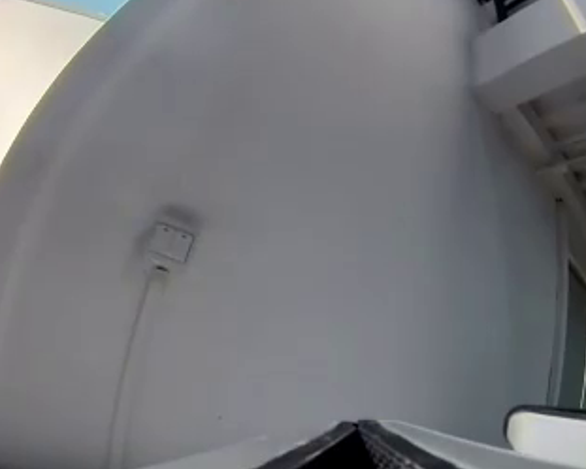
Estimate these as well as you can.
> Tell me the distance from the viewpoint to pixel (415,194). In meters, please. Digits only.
0.825
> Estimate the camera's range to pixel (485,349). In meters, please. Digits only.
0.834
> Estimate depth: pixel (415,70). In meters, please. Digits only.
0.974
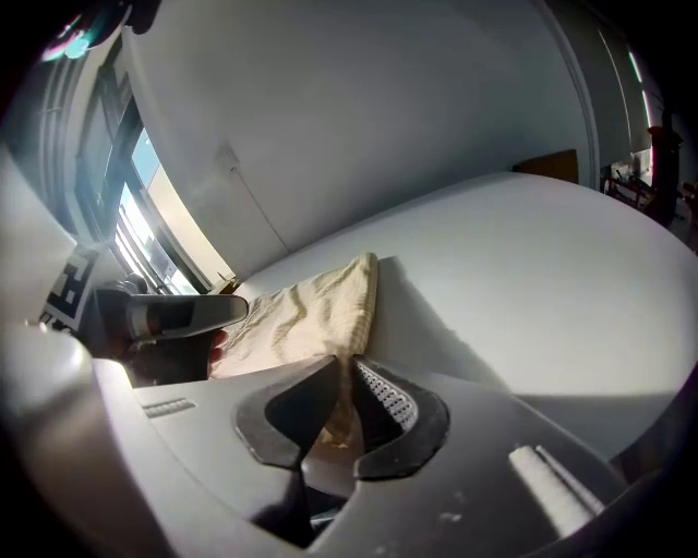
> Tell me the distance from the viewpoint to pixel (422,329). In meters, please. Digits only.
0.143
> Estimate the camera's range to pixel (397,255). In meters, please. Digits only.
0.268
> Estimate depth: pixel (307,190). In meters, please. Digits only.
0.596
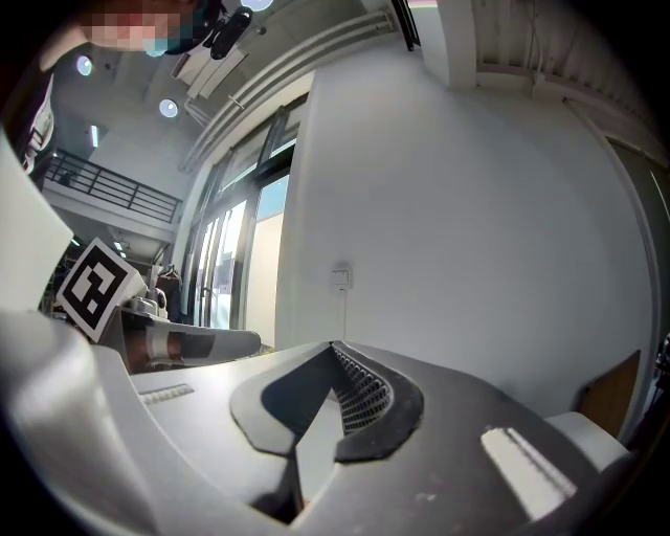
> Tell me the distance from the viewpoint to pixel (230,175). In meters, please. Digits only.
2.452
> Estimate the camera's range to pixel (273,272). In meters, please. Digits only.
1.310
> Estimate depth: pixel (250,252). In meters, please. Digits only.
1.559
